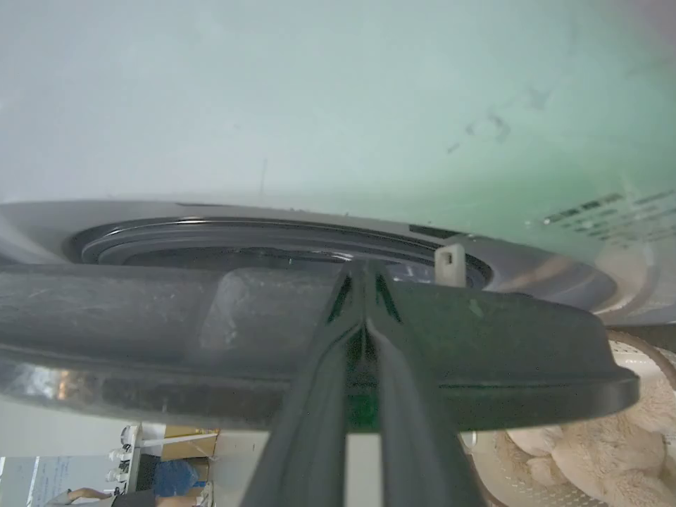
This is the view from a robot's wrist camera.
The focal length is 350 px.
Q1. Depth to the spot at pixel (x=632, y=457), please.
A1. 36.5cm

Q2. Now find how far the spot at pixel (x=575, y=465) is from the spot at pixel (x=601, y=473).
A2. 3.0cm

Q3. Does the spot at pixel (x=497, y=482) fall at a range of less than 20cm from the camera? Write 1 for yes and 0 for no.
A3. 0

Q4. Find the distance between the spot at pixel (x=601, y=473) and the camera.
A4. 37.9cm

